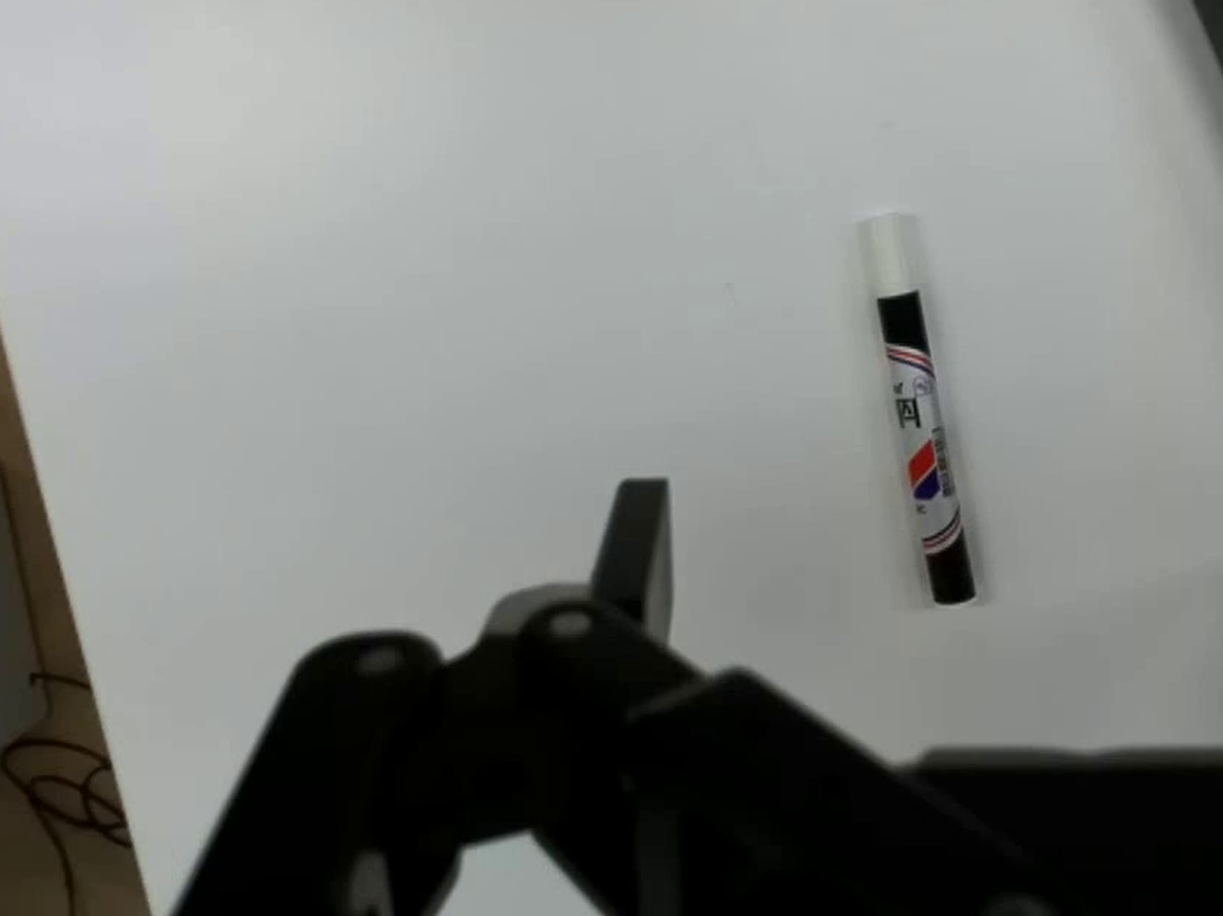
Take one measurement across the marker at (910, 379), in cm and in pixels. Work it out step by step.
Real span ≈ 14.5 cm
Opposite edges: (879, 216), (953, 604)
Apparent span = √((953 − 879)² + (604 − 216)²) = 395 px
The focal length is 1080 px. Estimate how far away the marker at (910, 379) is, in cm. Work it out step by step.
Distance from the camera = focal length × real span ÷ apparent span = 1080 × 14.5 ÷ 395 = 39.6 cm
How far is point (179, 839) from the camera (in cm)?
46.0
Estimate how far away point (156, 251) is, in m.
0.42
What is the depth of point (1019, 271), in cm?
38.8
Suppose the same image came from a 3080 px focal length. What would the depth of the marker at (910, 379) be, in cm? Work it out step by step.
Distance from the camera = focal length × real span ÷ apparent span = 3080 × 14.5 ÷ 395 = 113.1 cm
